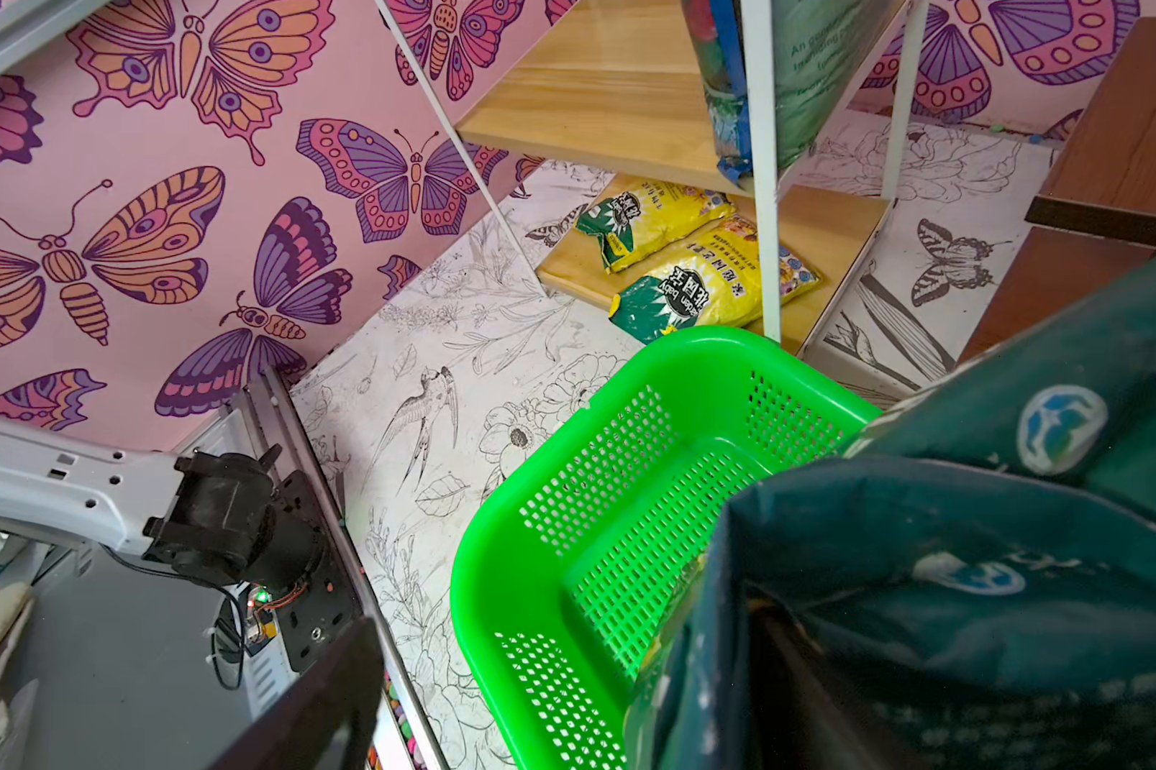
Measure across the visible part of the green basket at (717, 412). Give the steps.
Actual size ≈ 27.4 cm
Edges: (503, 737), (758, 337)
Size in pixels = √((758 - 503)² + (737 - 337)²) = 474 px
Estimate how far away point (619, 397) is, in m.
0.352
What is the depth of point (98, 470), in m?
0.335
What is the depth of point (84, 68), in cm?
46.2
